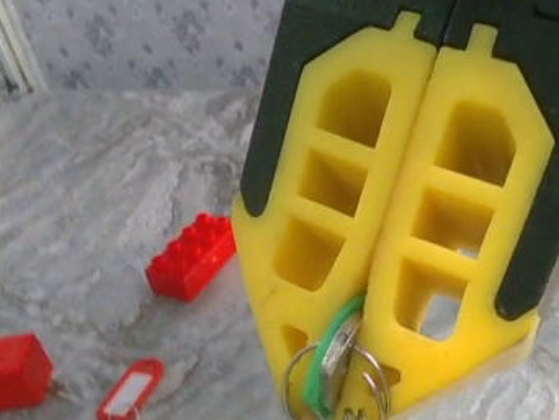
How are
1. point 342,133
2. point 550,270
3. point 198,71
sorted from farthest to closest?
point 198,71, point 342,133, point 550,270

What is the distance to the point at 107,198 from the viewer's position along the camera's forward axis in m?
0.535

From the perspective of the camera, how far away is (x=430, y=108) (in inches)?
3.58

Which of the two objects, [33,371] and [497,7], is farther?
[33,371]

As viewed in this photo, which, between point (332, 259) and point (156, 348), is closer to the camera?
point (332, 259)

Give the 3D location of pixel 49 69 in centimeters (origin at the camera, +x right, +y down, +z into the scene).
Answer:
(-28.8, -17.6, 85.9)

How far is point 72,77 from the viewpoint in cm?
85.4

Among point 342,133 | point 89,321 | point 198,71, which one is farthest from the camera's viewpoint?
point 198,71

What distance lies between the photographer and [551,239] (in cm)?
8.3

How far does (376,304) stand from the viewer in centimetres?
9.5

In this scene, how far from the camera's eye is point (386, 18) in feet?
0.310

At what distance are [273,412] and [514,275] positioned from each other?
0.261 metres

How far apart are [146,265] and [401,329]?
0.374 metres

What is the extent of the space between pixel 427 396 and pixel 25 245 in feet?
1.501

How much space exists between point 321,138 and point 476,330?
0.121 feet

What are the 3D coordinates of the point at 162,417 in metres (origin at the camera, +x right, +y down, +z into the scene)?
(-0.061, 0.109, 0.336)

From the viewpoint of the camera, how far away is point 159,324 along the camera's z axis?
0.398 m

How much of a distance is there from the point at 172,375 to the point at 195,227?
4.40 inches

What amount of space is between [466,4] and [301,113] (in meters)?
0.029

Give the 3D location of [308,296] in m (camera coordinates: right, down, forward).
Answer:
(0.005, 0.014, 0.100)

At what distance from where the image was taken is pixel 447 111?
0.090 m

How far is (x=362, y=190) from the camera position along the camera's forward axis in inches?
4.05

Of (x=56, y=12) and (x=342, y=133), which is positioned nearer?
(x=342, y=133)
